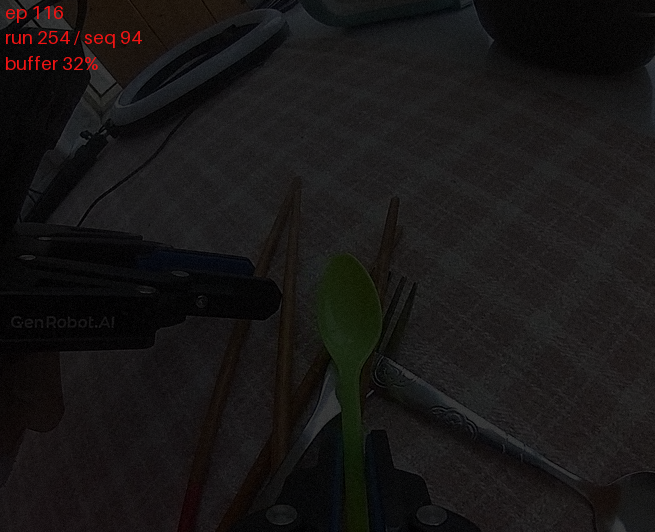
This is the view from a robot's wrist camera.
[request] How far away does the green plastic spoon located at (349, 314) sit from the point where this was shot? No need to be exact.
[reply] 135mm
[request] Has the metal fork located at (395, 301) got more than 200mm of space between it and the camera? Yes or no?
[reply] no
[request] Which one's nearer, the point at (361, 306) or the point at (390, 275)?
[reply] the point at (361, 306)
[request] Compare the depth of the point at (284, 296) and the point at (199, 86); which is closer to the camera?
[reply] the point at (284, 296)
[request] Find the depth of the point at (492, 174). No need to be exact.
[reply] 183mm
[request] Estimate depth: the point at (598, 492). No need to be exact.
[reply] 90mm
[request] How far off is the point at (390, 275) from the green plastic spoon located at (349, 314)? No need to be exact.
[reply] 43mm
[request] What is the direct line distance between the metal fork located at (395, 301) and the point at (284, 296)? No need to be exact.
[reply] 55mm
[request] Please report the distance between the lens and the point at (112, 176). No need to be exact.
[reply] 378mm
